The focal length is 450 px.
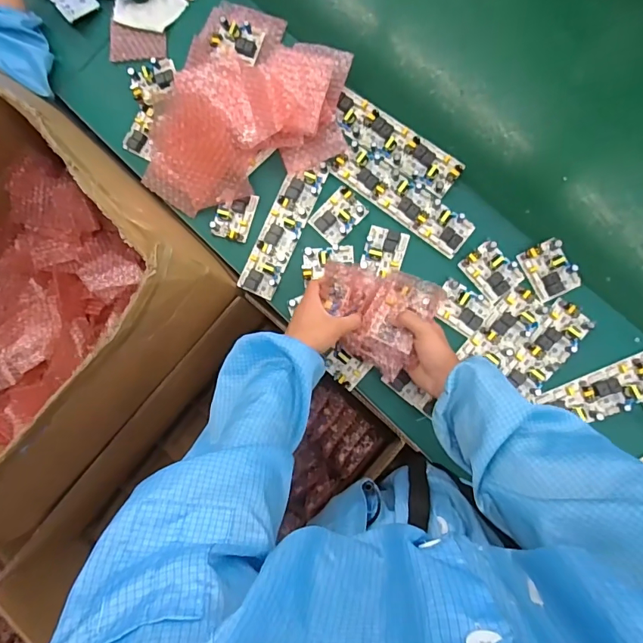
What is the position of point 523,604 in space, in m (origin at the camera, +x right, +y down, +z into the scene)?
(0.148, 0.208, 0.331)

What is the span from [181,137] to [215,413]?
17.01 inches

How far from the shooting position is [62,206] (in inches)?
35.76

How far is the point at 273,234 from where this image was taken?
72.0cm

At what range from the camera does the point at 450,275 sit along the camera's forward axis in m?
0.69

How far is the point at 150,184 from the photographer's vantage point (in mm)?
732

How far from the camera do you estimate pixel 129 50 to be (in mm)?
787

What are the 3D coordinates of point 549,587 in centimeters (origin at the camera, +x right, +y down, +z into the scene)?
(16.5, 19.3, 32.6)

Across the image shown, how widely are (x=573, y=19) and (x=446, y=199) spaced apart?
1.252 ft

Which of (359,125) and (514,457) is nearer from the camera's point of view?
(514,457)

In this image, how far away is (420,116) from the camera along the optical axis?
2.475 ft

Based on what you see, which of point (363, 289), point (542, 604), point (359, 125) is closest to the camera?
point (542, 604)

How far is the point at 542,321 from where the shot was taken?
0.67 m

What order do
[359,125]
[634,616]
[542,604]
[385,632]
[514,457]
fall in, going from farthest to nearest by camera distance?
[359,125] → [514,457] → [542,604] → [385,632] → [634,616]

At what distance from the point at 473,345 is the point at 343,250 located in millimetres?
248

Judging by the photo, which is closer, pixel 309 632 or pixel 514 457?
pixel 309 632

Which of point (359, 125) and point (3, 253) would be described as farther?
point (3, 253)

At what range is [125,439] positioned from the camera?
79.0 cm

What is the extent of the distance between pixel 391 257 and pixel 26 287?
78.9 cm

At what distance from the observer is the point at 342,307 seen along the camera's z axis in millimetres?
604

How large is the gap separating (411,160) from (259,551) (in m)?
0.59

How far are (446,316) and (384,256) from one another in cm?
13.5

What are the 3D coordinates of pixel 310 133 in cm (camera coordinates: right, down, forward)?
(-1.7, -29.5, 69.7)
